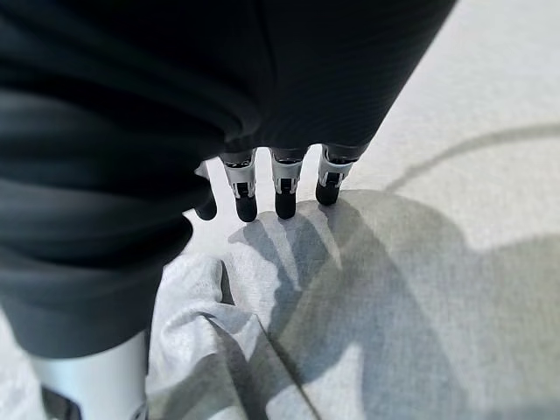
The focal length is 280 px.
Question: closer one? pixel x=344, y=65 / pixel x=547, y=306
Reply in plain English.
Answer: That's pixel x=344, y=65.

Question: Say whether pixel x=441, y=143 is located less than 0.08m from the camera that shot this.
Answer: no

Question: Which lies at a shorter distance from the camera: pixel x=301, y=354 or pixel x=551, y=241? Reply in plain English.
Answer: Pixel x=551, y=241 is in front.

